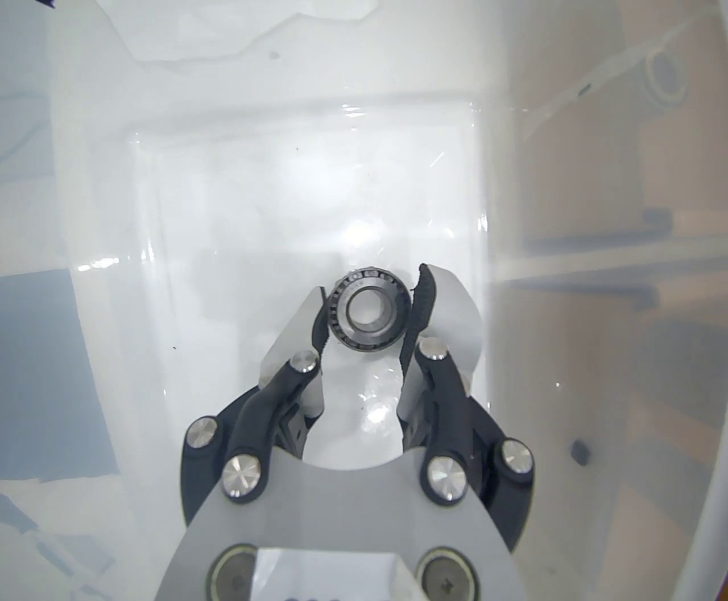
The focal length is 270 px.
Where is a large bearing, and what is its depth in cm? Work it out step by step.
Position in the image: (370, 303)
Opposite edges: (357, 349), (379, 268)
Apparent span = √((379 − 357)² + (349 − 268)²) = 84 px
Real span ≈ 3.6 cm
Distance from the camera = focal length × real span / apparent span = 270 × 3.6 / 84 = 11.6 cm
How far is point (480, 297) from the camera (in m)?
0.134
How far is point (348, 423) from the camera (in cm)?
13.7
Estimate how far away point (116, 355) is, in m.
0.127
